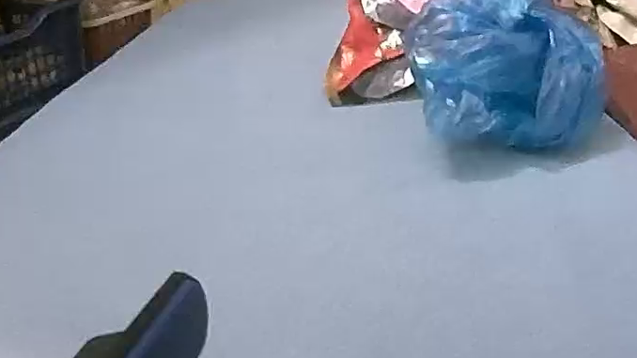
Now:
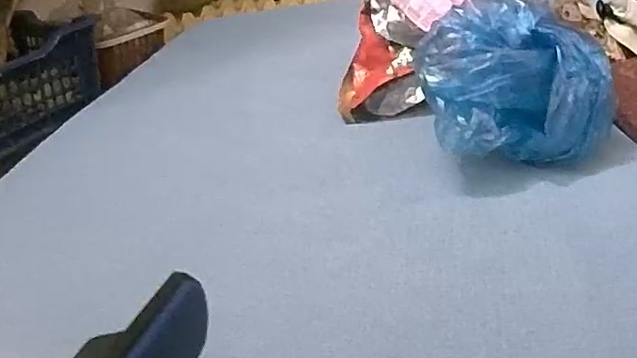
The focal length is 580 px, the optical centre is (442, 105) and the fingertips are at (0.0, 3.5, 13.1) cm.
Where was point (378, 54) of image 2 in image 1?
[366, 37]
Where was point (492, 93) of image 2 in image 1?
[482, 76]
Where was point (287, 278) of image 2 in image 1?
[269, 262]
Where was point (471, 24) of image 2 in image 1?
[462, 6]
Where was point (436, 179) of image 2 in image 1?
[423, 163]
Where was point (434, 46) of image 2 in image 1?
[424, 27]
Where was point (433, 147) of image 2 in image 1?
[421, 130]
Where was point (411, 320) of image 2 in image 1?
[397, 308]
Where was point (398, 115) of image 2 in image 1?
[386, 98]
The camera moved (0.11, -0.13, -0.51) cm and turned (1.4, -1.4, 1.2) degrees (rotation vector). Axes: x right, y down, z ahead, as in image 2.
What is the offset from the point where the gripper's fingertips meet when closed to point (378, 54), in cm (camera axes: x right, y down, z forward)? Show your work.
In image 1: (366, 37)
Lens distortion: small
Without the rotation = (366, 37) rotated by (-1.4, 1.4, -1.2) degrees = (379, 53)
Shift in x = 379 - 378 = 1 px, too small to triangulate
Depth ≈ 36.9 cm
Right of the camera = (x - centre x) · depth / focal length = (378 - 442) · 36.9 / 580 = -4.1 cm
Down from the camera = (y - centre y) · depth / focal length = (54 - 105) · 36.9 / 580 = -3.2 cm
Offset = (right, down, depth) - fingertips = (-4.1, -3.2, 36.9) - (0.0, 3.5, 13.1) = (-4.1, -6.7, 23.8) cm
Is that point where the fingertips would close? no
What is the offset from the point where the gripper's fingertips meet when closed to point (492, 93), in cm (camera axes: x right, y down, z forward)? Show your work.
In image 1: (482, 76)
Lens distortion: small
Without the rotation = (482, 76) rotated by (-1.4, 1.4, -1.2) degrees = (496, 89)
Shift in x = 496 - 492 = 4 px, too small to triangulate
Depth ≈ 26.1 cm
Right of the camera = (x - centre x) · depth / focal length = (492 - 442) · 26.1 / 580 = 2.2 cm
Down from the camera = (y - centre y) · depth / focal length = (93 - 105) · 26.1 / 580 = -0.5 cm
Offset = (right, down, depth) - fingertips = (2.2, -0.5, 26.1) - (0.0, 3.5, 13.1) = (2.2, -4.0, 13.0) cm
Is that point where the fingertips would close? no
